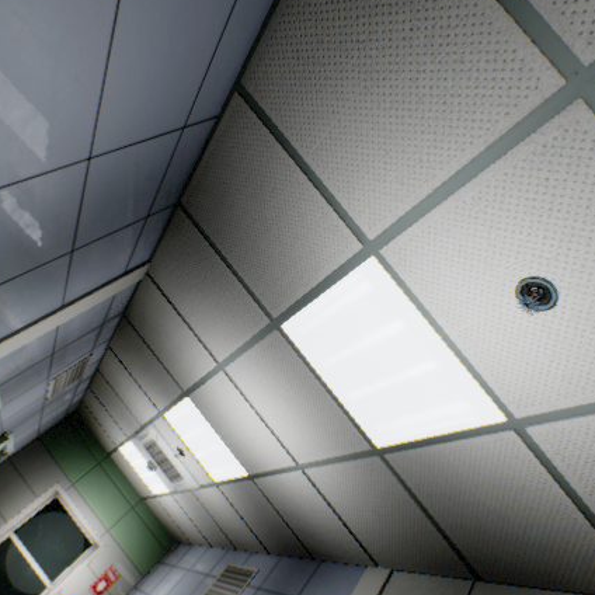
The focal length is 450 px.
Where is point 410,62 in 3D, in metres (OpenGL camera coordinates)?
(0.39, 0.81, -1.49)

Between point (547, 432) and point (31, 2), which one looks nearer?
point (31, 2)

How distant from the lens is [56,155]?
164 centimetres

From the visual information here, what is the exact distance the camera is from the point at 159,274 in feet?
11.5

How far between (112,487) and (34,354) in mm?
5583

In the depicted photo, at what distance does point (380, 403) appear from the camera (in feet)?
8.36

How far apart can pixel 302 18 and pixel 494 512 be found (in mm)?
2523

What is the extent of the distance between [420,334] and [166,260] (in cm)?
201

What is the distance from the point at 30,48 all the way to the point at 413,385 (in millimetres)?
2054

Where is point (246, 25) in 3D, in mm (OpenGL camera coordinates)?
(-203, 1084, -1724)

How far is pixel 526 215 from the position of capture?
4.96 ft

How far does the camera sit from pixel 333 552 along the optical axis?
13.2ft

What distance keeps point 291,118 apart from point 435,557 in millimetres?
2842

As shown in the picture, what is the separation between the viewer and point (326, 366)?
270 cm

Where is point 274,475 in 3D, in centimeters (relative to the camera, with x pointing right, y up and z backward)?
(-20, -153, -402)

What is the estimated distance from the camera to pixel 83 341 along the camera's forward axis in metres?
4.35

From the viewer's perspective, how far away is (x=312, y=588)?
4.06m

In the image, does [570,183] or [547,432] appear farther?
[547,432]

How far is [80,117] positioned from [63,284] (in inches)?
59.0

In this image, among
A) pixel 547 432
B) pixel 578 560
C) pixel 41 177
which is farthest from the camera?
pixel 578 560

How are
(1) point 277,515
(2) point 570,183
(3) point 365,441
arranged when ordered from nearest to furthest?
(2) point 570,183
(3) point 365,441
(1) point 277,515

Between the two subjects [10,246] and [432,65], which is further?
[10,246]

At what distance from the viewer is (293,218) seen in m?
2.23
